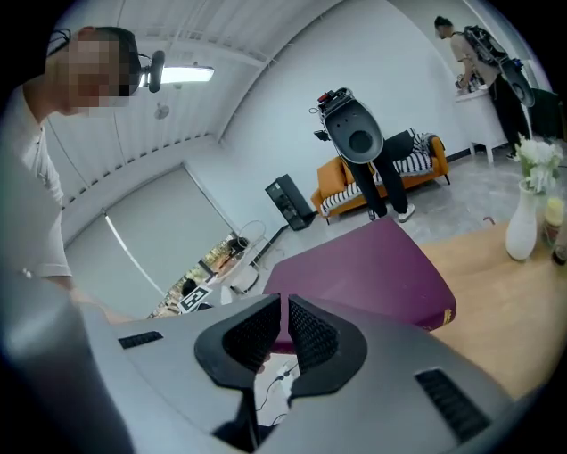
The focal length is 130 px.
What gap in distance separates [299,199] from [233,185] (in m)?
1.449

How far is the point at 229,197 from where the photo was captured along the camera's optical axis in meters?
2.633

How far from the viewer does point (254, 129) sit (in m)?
2.238

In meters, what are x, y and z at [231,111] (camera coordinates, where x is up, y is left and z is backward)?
(2.291, 1.033, -2.109)

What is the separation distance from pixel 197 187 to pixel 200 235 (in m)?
0.981

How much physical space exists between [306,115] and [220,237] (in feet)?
8.525

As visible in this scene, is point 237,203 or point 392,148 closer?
point 392,148

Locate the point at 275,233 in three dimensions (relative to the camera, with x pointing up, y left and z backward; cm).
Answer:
(-14.8, 19.9, -316.8)

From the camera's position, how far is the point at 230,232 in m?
2.672

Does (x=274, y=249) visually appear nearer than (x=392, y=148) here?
No

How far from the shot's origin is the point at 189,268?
1.981 metres

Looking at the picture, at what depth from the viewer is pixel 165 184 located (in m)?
2.011

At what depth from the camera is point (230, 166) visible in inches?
111.28

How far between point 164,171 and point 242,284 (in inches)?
100.65

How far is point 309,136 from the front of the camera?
1.895 metres

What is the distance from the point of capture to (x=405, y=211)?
1017 millimetres

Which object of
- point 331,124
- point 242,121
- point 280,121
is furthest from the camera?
point 242,121

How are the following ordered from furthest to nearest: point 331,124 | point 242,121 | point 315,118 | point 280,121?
point 242,121
point 280,121
point 315,118
point 331,124

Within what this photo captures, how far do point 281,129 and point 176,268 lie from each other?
114.60 inches

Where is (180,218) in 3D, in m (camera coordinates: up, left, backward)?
(0.148, 1.840, -2.089)

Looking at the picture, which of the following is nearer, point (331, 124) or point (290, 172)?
point (331, 124)

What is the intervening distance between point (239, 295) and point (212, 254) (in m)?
0.984

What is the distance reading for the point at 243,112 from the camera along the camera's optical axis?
2.113 m
